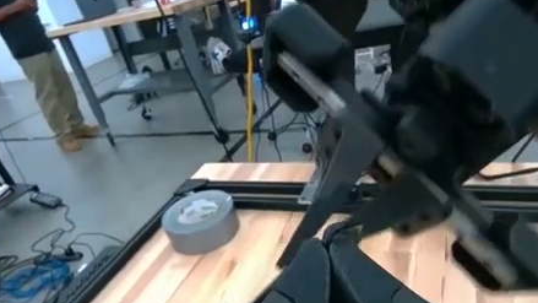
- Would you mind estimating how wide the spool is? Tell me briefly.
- The span of the spool from edge to edge is 12.6 cm.
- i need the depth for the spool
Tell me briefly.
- The distance from the camera to the spool is 71.0 cm.
